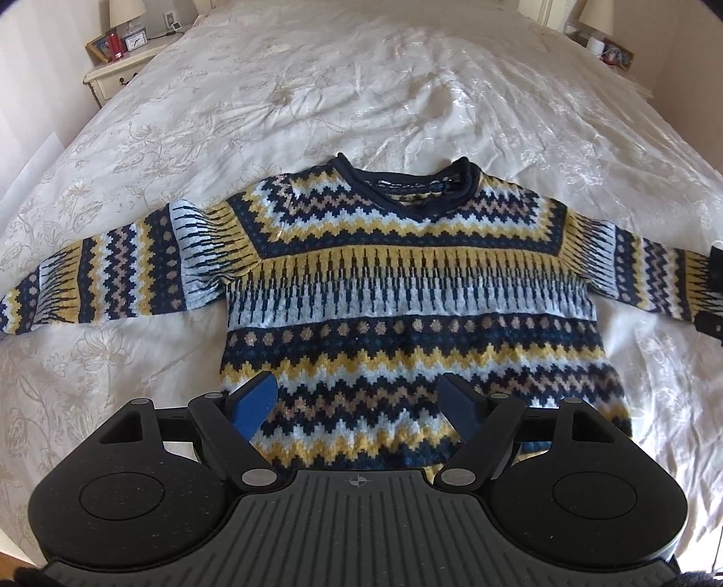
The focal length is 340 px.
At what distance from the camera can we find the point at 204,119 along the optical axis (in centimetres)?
47.1

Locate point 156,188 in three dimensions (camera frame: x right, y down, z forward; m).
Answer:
(-0.276, -0.155, 0.383)

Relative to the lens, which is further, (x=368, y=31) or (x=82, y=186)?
(x=368, y=31)

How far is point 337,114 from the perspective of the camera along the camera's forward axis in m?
0.47

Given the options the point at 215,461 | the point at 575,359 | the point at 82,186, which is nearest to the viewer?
the point at 215,461

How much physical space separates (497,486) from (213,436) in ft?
0.22

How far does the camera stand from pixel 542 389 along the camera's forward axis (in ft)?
0.85

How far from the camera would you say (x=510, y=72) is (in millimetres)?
655

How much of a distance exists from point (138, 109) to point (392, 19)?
83.1cm

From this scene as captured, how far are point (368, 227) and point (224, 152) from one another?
0.814ft

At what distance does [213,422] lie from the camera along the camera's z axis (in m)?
0.08

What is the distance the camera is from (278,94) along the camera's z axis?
51.1cm

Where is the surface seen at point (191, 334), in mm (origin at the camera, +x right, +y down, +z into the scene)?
(-161, 32, 298)

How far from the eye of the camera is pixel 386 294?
12.60 inches

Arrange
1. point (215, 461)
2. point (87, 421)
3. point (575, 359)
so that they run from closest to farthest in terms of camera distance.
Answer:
point (215, 461) → point (87, 421) → point (575, 359)

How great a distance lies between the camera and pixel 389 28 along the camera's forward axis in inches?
29.70

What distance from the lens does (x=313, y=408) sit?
260 mm

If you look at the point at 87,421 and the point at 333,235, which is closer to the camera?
the point at 87,421

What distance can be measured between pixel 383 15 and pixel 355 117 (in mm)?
764

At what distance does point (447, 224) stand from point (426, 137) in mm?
176

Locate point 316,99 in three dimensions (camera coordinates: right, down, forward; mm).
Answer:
(-72, -346, 499)

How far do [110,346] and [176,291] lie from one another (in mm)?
97

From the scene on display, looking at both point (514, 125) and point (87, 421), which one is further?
point (514, 125)
